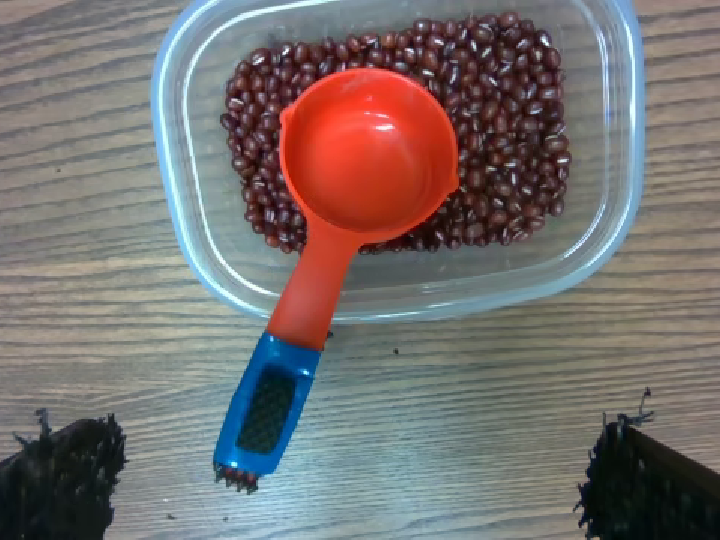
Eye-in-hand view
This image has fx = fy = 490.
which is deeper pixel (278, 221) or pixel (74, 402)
Pixel (74, 402)
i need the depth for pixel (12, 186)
Around 23.6 cm
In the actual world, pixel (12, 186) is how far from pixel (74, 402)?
Around 11.7 cm
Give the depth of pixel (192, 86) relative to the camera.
Around 16.0 cm
